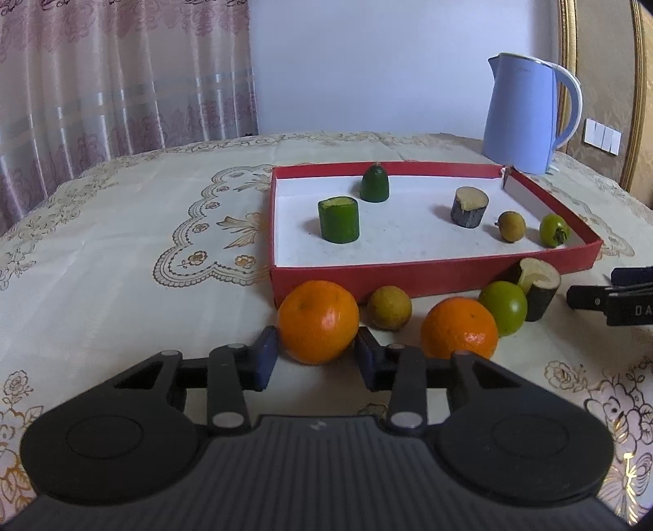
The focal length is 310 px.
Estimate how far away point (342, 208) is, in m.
0.233
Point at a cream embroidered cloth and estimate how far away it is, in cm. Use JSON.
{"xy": [123, 245], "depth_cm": 26.2}
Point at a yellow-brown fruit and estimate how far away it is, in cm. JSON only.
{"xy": [389, 306], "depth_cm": 16.5}
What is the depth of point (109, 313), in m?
0.184
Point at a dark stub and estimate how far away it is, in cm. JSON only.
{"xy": [538, 289], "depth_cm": 16.0}
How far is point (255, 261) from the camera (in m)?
0.236
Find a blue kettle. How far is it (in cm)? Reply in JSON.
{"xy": [526, 118], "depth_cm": 41.7}
